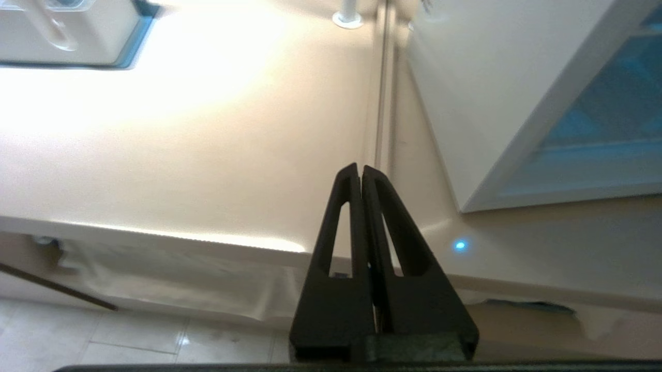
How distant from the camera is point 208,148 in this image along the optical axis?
50.8cm

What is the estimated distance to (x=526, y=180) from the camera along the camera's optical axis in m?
0.42

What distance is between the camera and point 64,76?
59.1 centimetres

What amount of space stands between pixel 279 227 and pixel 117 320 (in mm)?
1152

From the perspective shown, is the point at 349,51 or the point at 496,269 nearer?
the point at 496,269

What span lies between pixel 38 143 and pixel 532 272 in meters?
0.72

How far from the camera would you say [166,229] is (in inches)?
17.20

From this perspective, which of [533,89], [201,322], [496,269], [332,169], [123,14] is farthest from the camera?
[201,322]

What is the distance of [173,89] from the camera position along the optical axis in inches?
22.63

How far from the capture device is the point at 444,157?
1.537ft

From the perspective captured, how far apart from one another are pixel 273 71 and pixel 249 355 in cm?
99.1

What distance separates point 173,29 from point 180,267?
0.55m

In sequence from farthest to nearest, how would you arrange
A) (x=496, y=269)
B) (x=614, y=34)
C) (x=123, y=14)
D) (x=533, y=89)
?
(x=123, y=14)
(x=496, y=269)
(x=533, y=89)
(x=614, y=34)

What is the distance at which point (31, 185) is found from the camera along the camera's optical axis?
470 mm

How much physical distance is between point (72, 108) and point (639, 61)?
901 mm

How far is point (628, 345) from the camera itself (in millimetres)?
822

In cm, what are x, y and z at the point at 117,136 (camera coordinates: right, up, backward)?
(-32.8, 8.2, -51.9)

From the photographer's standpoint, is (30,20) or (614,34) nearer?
(614,34)

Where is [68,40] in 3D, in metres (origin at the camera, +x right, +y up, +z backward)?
(-0.438, 0.250, -0.561)

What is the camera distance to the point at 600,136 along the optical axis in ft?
1.49

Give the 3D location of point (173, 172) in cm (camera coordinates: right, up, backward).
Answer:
(-22.5, 2.5, -48.3)

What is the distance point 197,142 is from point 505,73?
1.369ft

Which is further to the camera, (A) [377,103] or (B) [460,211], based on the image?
(A) [377,103]
